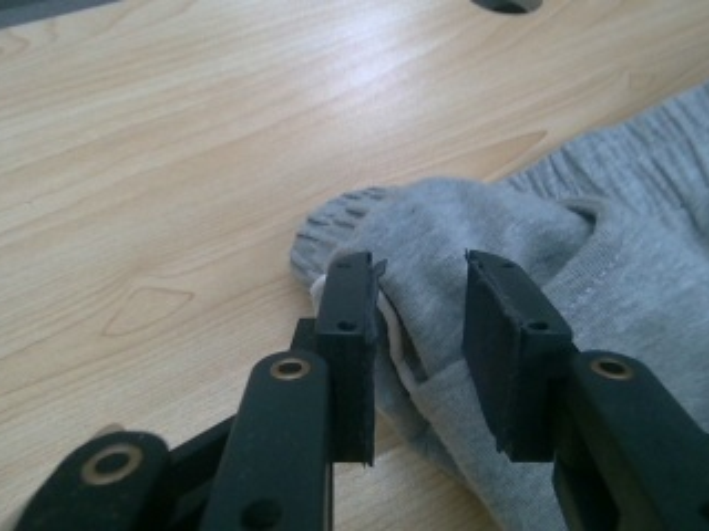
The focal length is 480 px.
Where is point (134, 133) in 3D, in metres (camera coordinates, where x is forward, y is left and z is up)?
(0.210, 0.095, 0.057)

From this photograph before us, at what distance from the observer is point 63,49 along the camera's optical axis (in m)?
0.238

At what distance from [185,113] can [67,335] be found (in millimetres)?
109

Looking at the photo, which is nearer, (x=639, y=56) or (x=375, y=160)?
(x=375, y=160)

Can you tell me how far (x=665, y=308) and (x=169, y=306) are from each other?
0.166 metres

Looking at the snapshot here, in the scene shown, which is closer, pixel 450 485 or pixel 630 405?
pixel 630 405

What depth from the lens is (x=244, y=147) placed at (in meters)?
0.209

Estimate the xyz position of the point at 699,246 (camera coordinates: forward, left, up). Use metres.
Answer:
(0.183, -0.136, 0.007)

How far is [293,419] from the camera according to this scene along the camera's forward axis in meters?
0.061

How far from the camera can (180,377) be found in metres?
0.156

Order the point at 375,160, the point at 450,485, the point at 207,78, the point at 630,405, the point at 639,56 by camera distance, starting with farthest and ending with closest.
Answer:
the point at 639,56 > the point at 207,78 > the point at 375,160 > the point at 450,485 > the point at 630,405

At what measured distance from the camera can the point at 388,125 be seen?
8.65 inches

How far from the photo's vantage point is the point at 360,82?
234 mm

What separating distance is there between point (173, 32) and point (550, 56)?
0.648 ft

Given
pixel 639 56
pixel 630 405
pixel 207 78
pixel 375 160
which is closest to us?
pixel 630 405

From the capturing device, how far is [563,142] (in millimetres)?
219

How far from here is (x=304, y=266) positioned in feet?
0.572

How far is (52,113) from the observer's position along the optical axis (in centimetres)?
21.5

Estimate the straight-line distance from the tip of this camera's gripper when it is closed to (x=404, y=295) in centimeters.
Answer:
2.8

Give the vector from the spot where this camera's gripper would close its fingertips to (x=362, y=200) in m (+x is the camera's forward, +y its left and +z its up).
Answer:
(0.068, 0.011, 0.032)

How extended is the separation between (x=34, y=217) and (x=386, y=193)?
0.134 m

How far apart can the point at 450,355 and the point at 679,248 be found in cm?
9.8

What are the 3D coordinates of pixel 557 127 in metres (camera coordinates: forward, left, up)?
(0.224, -0.096, 0.066)

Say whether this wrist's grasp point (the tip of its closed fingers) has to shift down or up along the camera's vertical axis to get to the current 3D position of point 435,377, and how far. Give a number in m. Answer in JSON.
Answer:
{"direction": "down", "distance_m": 0.021}

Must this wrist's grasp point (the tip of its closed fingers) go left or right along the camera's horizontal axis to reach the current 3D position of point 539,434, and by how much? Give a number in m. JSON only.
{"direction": "right", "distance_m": 0.017}

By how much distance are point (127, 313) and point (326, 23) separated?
0.603 feet

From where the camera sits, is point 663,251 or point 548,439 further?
point 663,251
